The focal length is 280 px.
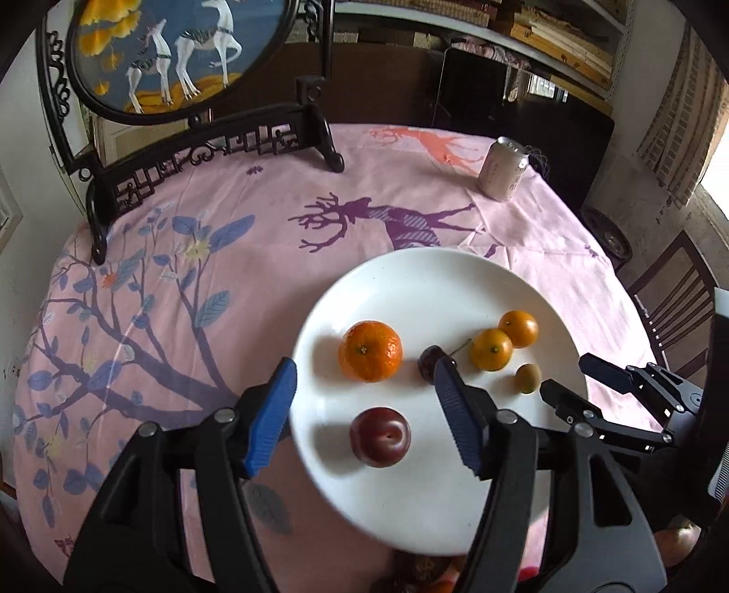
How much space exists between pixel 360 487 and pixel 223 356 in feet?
0.48

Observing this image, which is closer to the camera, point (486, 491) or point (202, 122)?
point (486, 491)

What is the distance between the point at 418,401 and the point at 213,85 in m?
0.42

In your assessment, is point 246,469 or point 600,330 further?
point 600,330

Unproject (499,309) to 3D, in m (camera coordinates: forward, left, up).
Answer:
(0.251, -0.131, -0.019)

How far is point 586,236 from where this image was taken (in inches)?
14.03

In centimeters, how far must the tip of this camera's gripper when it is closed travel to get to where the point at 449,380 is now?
4.3

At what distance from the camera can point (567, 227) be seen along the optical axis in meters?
0.36

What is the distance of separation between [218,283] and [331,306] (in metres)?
0.12

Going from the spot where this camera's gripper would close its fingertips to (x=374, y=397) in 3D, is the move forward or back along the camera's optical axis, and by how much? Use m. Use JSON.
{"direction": "forward", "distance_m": 0.068}

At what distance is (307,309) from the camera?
239 millimetres

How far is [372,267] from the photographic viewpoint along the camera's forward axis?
0.24m

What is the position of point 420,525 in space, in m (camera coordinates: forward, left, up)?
(0.135, -0.037, -0.157)

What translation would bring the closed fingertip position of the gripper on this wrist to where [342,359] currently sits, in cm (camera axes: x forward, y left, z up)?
(6.4, 1.6, -1.4)

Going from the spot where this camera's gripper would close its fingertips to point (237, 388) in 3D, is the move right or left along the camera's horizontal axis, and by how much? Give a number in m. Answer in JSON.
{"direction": "left", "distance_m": 0.099}

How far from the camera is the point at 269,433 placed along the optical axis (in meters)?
0.08

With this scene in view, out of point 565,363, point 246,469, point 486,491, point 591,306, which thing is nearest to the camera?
point 246,469

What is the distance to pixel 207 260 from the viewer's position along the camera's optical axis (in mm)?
261

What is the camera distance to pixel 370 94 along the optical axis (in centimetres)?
84.6

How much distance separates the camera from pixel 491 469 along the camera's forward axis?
0.205ft

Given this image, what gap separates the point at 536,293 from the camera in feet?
0.79

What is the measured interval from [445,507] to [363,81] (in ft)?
3.68

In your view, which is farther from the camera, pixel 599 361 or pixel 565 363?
pixel 565 363

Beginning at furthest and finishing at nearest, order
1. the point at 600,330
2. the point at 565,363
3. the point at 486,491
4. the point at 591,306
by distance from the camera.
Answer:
the point at 591,306
the point at 600,330
the point at 565,363
the point at 486,491

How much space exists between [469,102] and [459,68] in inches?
16.94

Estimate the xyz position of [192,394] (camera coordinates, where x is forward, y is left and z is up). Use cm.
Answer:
(18.5, 14.0, -8.5)

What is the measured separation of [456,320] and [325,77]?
37.0 cm
